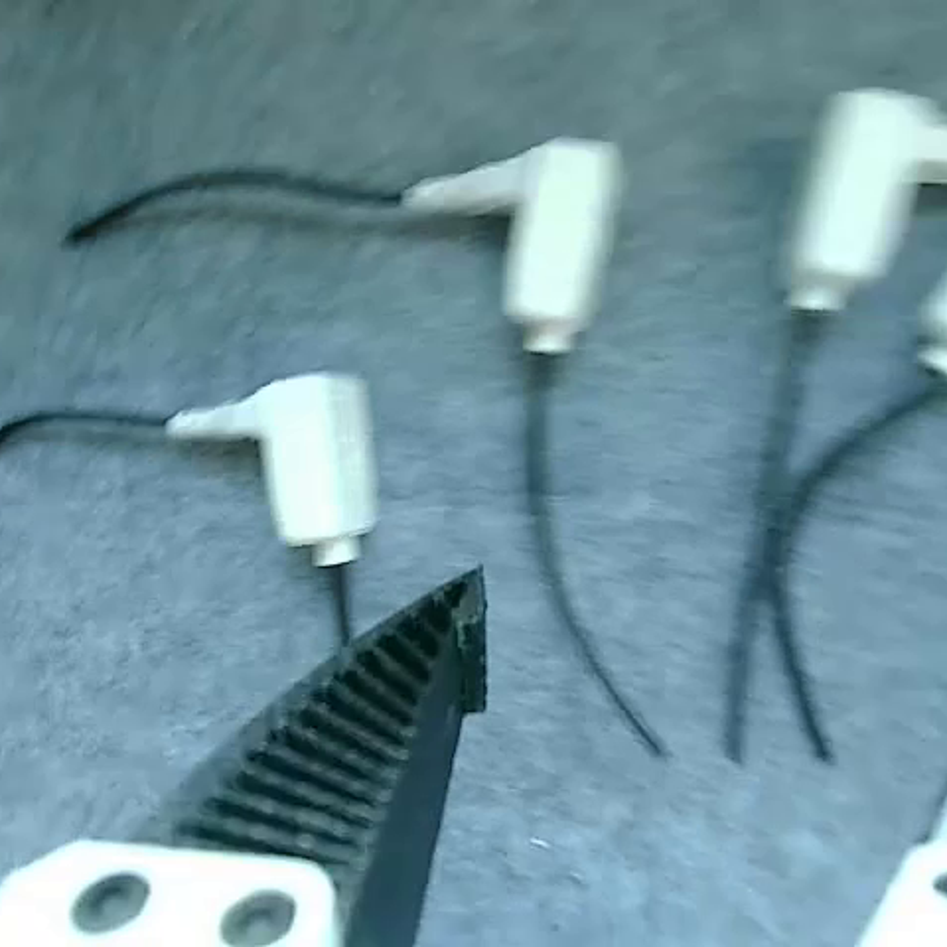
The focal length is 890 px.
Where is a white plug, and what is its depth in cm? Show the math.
Location: (308, 423)
Edges: (264, 388), (284, 540)
Apparent span = sqrt((284 - 264)^2 + (540 - 388)^2) = 153 px
True span ≈ 4.6 cm
Depth = focal length * true span / apparent span = 890 * 4.6 / 153 = 26.8 cm
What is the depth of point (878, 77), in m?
0.255
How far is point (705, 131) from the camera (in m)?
0.266
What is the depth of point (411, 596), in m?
0.285
